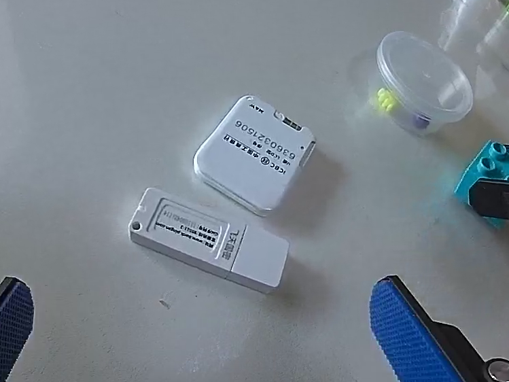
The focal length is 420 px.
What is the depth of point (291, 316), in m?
0.146
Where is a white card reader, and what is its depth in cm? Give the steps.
Pixel: (240, 253)
Edges: (134, 212), (283, 268)
Size in pixels = √((283 - 134)² + (268 - 212)²) = 159 px
Real size ≈ 5.7 cm
Depth = focal length × real size / size in pixels = 420 × 5.7 / 159 = 15.1 cm
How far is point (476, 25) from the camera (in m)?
0.286
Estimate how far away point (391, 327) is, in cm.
9.5
